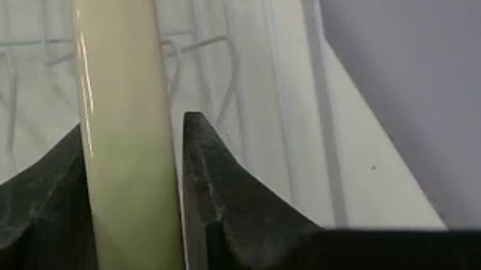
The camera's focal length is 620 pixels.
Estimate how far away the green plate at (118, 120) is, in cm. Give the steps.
Actual size ≈ 1.5 cm
Opposite edges: (81, 124), (169, 115)
Size in pixels = √((169 - 81)² + (124 - 115)²) = 88 px
Depth = focal length · actual size / size in pixels = 620 · 1.5 / 88 = 10.6 cm
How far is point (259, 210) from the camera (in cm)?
8.6
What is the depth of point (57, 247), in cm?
8.9
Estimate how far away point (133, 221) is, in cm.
10.0
